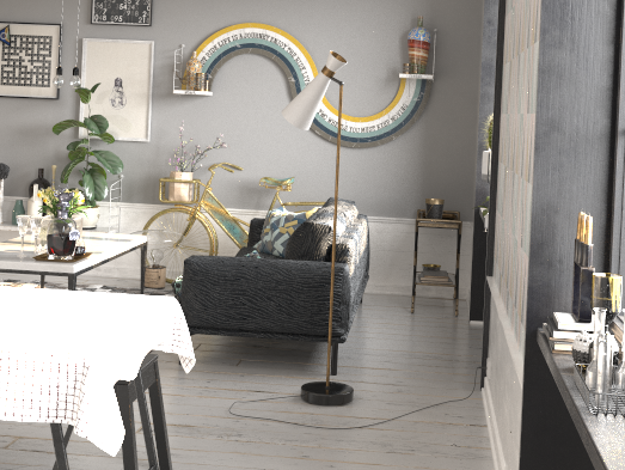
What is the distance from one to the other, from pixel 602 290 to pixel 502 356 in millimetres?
2042

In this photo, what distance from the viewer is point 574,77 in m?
3.09

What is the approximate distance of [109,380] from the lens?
8.85 ft

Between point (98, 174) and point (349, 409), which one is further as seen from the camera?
point (98, 174)

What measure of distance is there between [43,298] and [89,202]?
4976 millimetres

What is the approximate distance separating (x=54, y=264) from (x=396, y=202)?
3223mm

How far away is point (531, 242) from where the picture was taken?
10.4 ft

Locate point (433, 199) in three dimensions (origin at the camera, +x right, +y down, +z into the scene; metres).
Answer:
(0.88, -0.26, 7.68)

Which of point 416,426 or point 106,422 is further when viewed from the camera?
point 416,426

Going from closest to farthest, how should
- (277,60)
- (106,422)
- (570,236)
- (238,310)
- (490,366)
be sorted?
(106,422) → (570,236) → (490,366) → (238,310) → (277,60)

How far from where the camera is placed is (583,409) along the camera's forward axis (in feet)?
7.63

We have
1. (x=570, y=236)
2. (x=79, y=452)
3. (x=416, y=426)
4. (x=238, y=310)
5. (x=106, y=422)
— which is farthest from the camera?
(x=238, y=310)

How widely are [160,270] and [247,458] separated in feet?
12.6

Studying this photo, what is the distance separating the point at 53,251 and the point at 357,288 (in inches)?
74.0

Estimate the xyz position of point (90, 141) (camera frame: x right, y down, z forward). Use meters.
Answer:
(-1.78, -0.75, 8.50)

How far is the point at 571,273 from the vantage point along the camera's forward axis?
316 cm

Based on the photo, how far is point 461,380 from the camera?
5.76m

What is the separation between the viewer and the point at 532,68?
3.69 meters

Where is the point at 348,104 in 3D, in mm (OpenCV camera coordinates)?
(281, -1020, 8229)

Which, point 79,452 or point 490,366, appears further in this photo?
point 490,366

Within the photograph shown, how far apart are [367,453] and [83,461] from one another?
1.15 m

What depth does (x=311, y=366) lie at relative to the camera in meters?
5.93

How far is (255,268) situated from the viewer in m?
5.70
